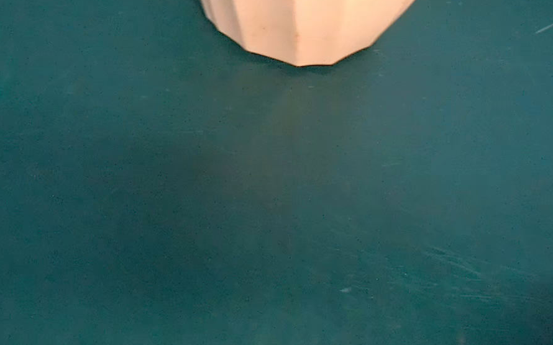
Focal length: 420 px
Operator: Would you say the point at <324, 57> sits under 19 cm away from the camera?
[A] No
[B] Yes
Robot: [A]
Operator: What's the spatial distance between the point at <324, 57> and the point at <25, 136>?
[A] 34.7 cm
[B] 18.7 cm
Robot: [B]
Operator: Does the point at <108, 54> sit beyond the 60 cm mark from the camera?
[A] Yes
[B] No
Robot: [B]
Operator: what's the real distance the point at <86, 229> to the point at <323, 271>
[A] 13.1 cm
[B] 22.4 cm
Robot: [A]
